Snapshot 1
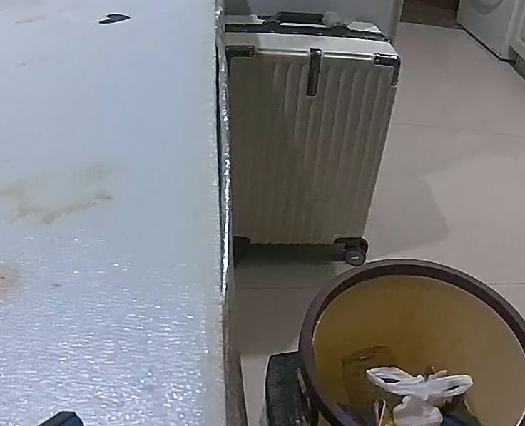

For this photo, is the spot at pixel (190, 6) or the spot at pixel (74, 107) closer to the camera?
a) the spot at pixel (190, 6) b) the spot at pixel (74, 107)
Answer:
b)
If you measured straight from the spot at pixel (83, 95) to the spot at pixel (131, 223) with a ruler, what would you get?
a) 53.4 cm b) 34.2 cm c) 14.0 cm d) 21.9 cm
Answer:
c)
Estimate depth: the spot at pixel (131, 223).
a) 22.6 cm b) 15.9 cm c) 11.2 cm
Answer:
a)
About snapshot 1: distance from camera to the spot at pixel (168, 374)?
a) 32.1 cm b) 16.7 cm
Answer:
b)
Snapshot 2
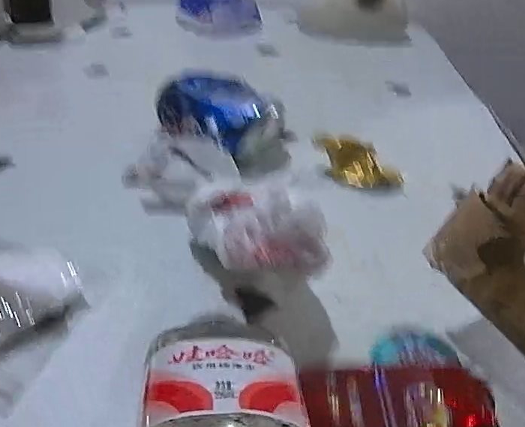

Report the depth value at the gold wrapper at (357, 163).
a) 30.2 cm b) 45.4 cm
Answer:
b)
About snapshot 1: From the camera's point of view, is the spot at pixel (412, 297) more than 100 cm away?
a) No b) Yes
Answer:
a)
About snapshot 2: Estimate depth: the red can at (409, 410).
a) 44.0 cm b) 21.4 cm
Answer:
b)
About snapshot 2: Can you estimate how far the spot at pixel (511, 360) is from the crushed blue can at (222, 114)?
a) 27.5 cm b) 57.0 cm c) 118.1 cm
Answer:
a)
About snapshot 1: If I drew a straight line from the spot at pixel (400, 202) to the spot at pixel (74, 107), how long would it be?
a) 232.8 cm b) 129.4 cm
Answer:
b)
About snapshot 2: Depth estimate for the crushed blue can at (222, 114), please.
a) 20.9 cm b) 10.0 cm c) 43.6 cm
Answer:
c)
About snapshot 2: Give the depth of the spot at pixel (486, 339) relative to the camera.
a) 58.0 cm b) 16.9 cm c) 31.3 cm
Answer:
c)
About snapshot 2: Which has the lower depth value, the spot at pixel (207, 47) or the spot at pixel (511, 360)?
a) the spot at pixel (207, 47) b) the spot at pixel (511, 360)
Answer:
b)
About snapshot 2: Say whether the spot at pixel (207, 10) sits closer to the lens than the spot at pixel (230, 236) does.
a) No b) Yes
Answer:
a)
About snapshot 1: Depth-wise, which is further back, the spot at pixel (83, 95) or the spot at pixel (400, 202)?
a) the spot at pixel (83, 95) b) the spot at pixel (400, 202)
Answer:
b)
